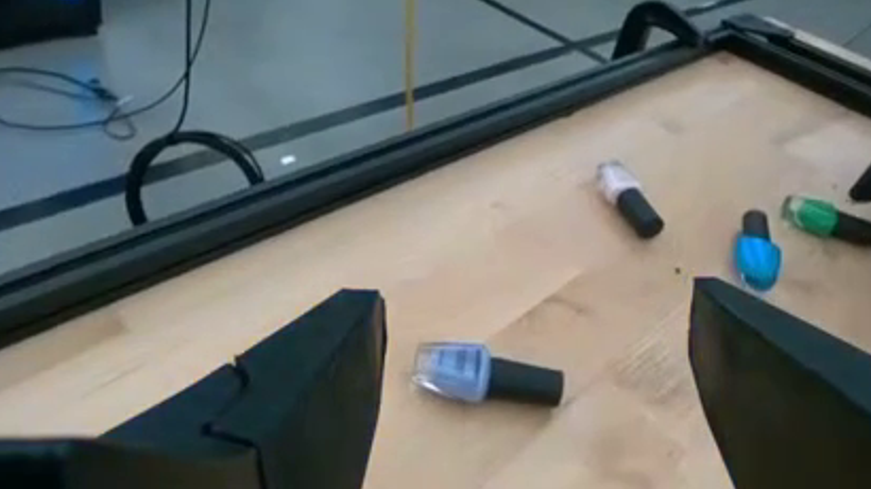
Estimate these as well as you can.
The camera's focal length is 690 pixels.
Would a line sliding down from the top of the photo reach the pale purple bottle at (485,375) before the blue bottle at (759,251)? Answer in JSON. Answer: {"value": "no"}
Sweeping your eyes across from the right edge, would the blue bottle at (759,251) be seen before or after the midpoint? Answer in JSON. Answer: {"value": "before"}
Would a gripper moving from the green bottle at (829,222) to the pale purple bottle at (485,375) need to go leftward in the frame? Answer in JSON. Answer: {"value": "yes"}
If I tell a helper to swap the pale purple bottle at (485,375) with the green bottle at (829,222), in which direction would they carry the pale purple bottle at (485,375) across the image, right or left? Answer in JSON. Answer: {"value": "right"}
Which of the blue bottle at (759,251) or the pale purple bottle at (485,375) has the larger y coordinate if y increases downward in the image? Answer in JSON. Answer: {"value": "the pale purple bottle"}
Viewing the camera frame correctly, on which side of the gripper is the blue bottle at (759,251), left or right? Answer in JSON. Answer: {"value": "right"}
